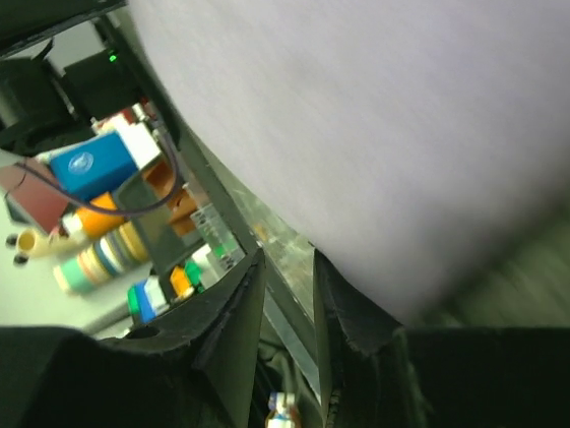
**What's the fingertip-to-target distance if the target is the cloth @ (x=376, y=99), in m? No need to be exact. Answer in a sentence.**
The cloth @ (x=376, y=99) is located 0.09 m from the end effector's fingertips.

